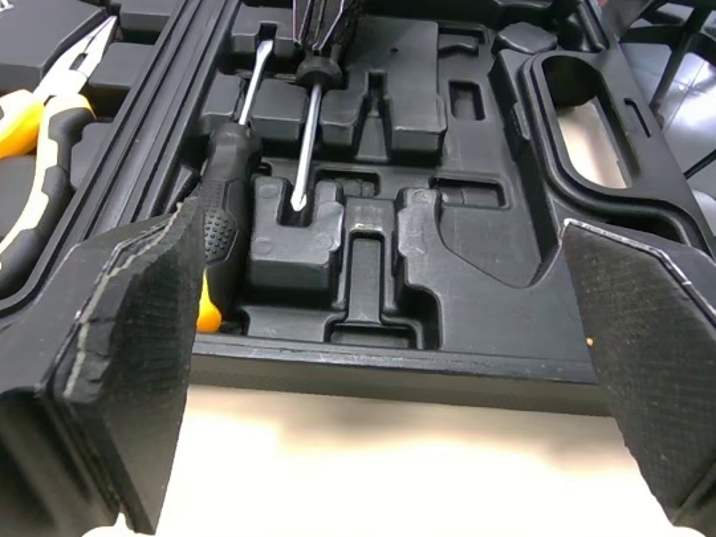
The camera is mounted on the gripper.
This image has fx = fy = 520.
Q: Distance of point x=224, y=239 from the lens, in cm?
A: 15.7
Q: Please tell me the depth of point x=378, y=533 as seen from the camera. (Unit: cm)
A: 14.3
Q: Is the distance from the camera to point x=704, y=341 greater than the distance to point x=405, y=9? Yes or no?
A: No.
